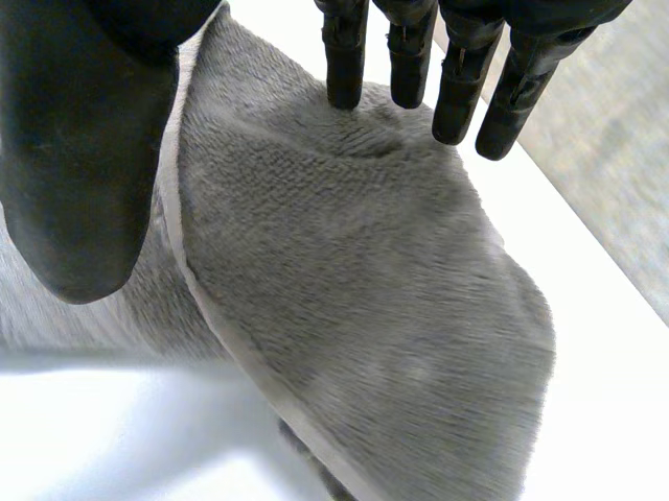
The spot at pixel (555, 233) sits 54.1 cm from the camera.
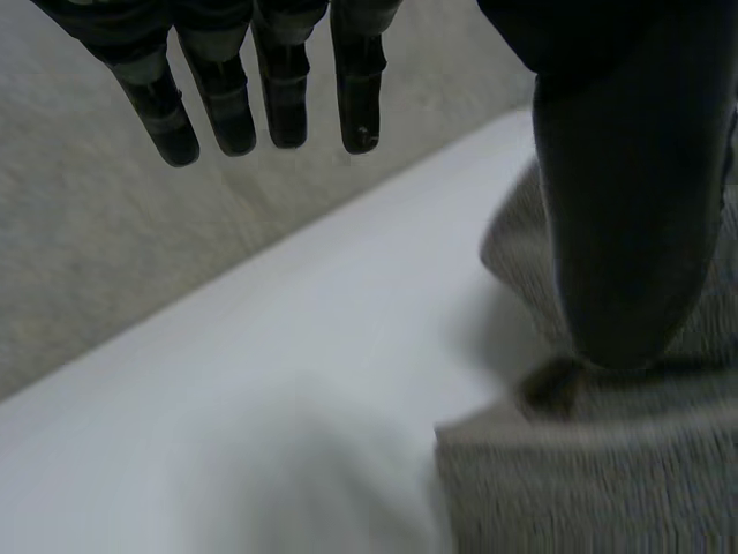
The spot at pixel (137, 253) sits 59.3 cm from the camera.
